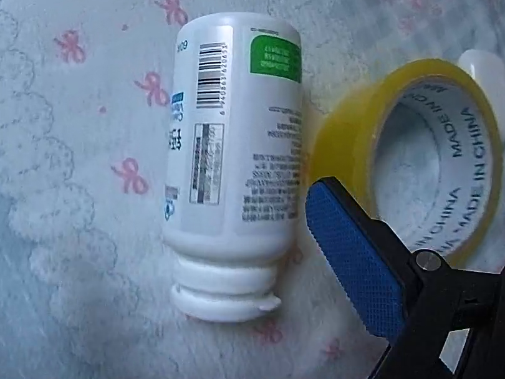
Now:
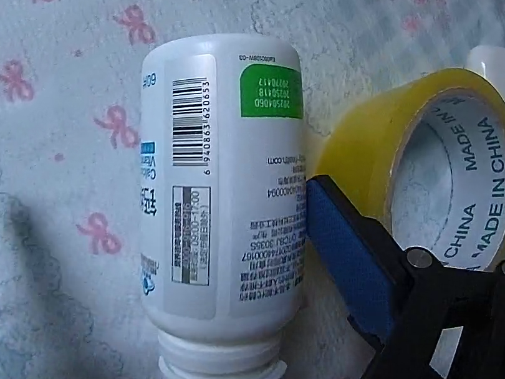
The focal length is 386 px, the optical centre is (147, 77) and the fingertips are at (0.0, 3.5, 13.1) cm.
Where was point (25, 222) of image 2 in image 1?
[69, 163]
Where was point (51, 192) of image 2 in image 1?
[93, 138]
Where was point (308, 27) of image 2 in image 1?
[314, 20]
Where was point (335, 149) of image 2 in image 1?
[332, 127]
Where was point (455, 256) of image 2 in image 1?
[439, 233]
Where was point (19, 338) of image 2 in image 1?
[49, 269]
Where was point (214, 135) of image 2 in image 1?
[229, 85]
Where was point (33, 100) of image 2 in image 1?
[85, 62]
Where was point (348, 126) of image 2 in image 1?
[344, 108]
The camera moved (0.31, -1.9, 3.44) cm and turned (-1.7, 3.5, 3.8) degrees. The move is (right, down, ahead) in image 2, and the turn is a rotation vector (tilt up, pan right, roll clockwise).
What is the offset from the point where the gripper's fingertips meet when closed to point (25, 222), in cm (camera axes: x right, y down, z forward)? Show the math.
Match in image 1: (69, 163)
Lens distortion: too large to triangulate
Depth by eye ≈ 13.5 cm
Right of the camera ≈ -4.7 cm
Down from the camera ≈ 5.6 cm
Offset = (right, down, depth) - fingertips = (-4.7, 5.6, 13.5) - (0.0, 3.5, 13.1) = (-4.7, 2.1, 0.4) cm
Between the fingers? no
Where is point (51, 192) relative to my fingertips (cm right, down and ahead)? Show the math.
Match in image 1: (93, 138)
Lens distortion: too large to triangulate
Depth by eye ≈ 13.8 cm
Right of the camera ≈ -3.6 cm
Down from the camera ≈ 4.4 cm
Offset = (right, down, depth) - fingertips = (-3.6, 4.4, 13.8) - (0.0, 3.5, 13.1) = (-3.6, 0.9, 0.7) cm
Between the fingers? maybe
